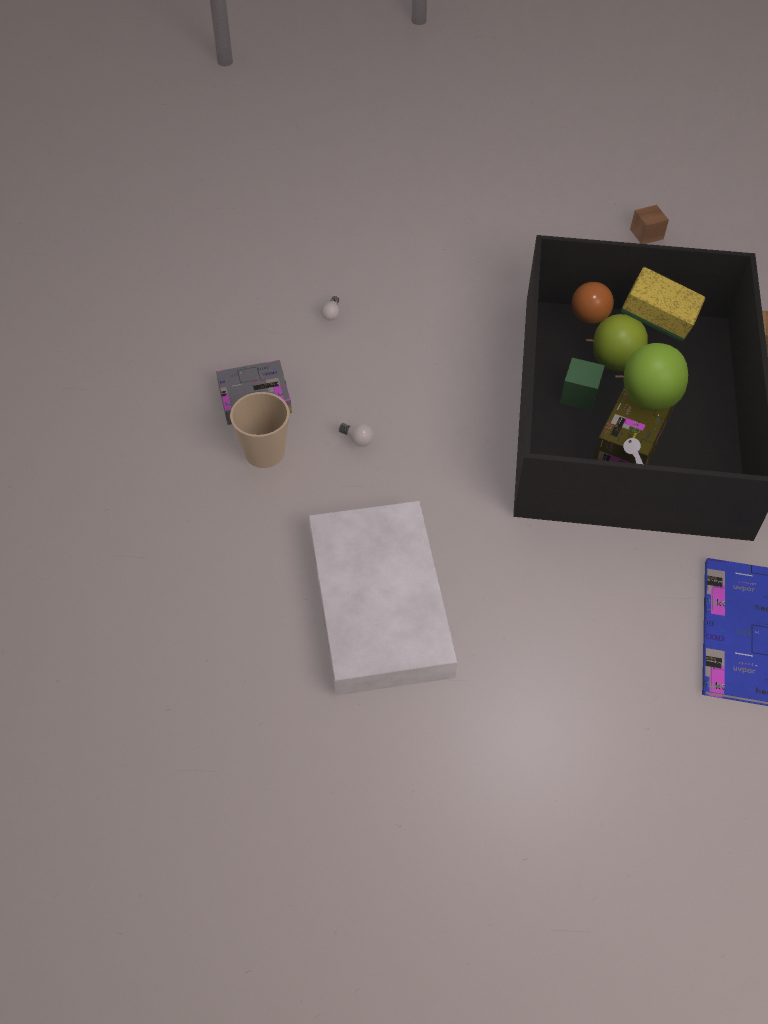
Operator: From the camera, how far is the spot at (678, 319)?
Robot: 1.45 m
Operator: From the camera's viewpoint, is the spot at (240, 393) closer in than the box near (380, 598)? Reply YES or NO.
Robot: NO
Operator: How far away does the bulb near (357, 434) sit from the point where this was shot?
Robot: 1.42 m
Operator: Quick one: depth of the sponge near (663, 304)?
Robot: 1.45 m
